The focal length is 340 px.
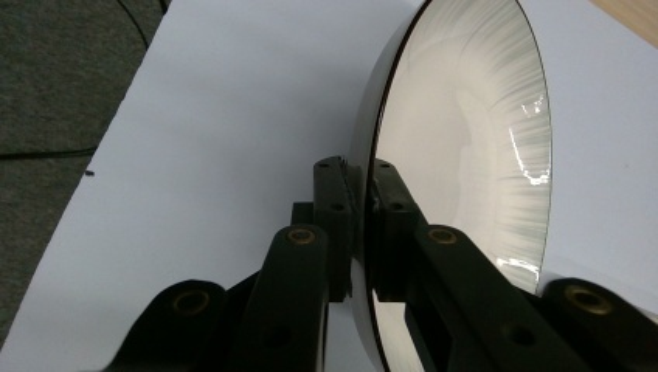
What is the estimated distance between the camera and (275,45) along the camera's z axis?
16.9 cm

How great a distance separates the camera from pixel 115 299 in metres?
0.14

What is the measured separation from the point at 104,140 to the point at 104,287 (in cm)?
6.2

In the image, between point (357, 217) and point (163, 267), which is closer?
point (357, 217)

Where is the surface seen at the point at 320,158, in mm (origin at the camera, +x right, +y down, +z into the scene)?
(-4, -14, 171)

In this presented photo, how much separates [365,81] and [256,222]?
0.09 metres

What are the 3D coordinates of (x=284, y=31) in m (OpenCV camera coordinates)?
(-0.023, -0.079, 0.171)

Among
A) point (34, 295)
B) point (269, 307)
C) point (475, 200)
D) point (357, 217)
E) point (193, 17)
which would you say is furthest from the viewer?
point (475, 200)

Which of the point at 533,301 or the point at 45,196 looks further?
the point at 45,196

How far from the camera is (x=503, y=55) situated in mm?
171

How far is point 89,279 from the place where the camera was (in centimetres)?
13.7

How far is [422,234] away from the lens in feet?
0.25

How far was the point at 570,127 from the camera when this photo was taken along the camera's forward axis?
23.2 cm

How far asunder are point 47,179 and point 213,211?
0.72 metres

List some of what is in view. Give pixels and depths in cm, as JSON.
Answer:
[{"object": "plate", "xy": [466, 146], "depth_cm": 18.8}]

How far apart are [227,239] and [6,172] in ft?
2.48

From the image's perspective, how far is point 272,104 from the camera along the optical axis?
166mm

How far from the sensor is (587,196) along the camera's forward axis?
0.23 meters
